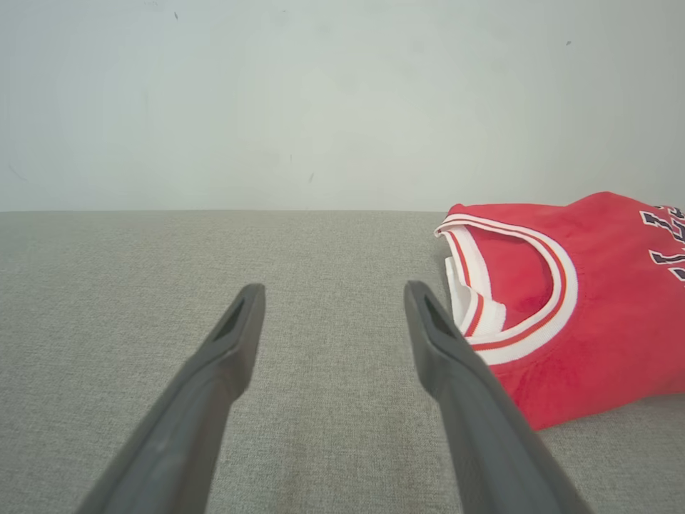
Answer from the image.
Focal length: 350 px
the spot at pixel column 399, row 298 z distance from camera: 0.29 m
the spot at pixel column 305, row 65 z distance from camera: 0.50 m
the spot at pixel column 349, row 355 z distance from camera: 0.23 m
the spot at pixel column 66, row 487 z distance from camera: 0.17 m
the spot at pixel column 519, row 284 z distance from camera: 0.22 m
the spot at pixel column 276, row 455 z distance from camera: 0.18 m
